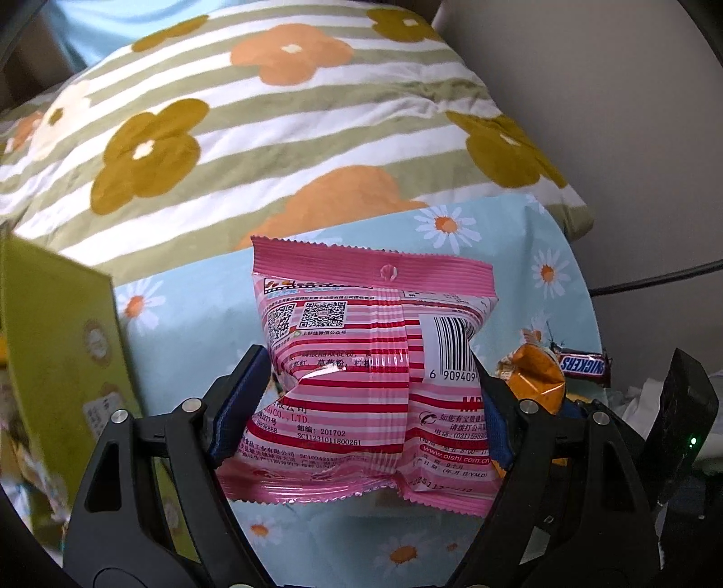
> Camera distance of the point at 478,343?
9.1 inches.
> depth from camera for the point at 391,381
3.2 inches.
> Report the depth value at the point at 524,417.
2.6 inches.
> From this vantage point, how far off is the point at 373,154?
17.7 inches.
> Is the camera closer to the point at 404,426 than to the point at 440,197? Answer yes or no.
Yes.
> At what distance from the camera does the point at 224,265 appear?
8.5 inches.
